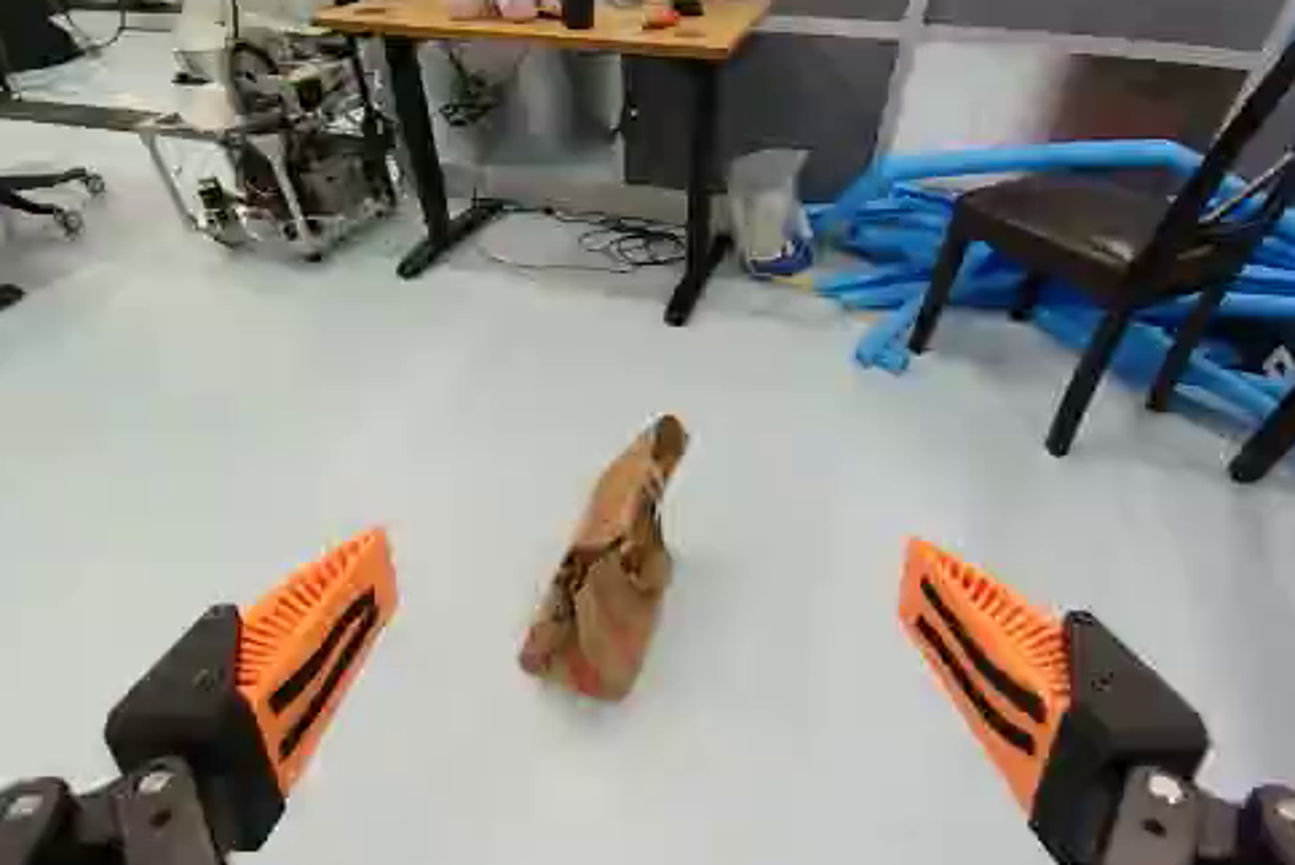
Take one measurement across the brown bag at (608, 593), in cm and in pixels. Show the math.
True span ≈ 46.2 cm
Endpoints: (567, 688), (684, 424)
Span in the image = sqrt((684 - 567)^2 + (688 - 424)^2) = 289 px
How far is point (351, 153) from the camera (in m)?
2.061
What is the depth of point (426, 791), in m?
0.909
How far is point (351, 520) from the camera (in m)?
1.270
